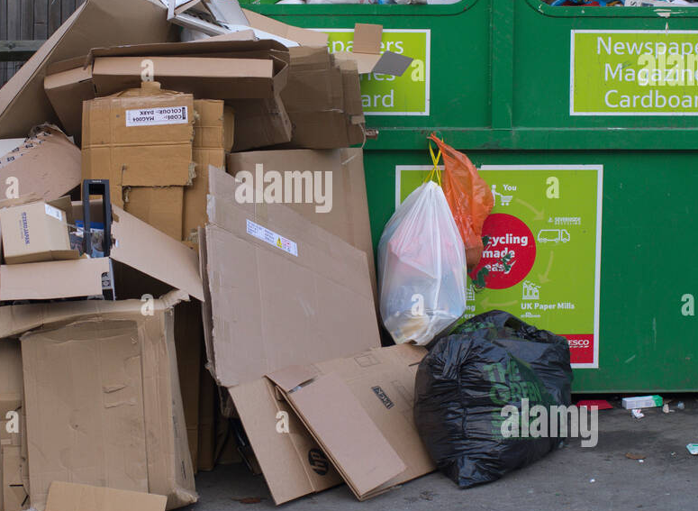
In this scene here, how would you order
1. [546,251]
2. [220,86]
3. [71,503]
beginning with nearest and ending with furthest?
[71,503]
[220,86]
[546,251]

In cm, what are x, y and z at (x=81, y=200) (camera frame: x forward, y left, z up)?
(323, 83, 17)

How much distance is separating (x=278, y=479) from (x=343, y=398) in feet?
1.10

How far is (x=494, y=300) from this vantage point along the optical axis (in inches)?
158

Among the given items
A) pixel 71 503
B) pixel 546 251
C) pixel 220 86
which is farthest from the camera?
pixel 546 251

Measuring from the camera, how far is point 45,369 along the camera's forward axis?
2.91m

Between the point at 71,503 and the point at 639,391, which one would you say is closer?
the point at 71,503

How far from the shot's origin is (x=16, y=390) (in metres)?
2.94

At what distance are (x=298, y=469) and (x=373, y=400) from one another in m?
0.37

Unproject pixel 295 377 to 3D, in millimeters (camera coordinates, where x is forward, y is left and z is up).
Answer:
(3238, 163, -372)

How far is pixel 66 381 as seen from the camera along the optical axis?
2.91 metres

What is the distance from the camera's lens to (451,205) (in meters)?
3.88

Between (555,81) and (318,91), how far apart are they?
0.97m

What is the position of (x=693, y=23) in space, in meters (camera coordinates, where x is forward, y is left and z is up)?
(4.03, -1.29, 0.87)

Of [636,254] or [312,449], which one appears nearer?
[312,449]

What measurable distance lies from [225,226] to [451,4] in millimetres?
1310

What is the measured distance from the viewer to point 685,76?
13.3 ft

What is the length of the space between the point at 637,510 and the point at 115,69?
2.07 metres

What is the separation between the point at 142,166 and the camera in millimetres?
3302

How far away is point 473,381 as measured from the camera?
10.7 ft

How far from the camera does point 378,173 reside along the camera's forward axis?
3.95 meters

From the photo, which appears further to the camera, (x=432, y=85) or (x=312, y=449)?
(x=432, y=85)

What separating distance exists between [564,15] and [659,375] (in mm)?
1415
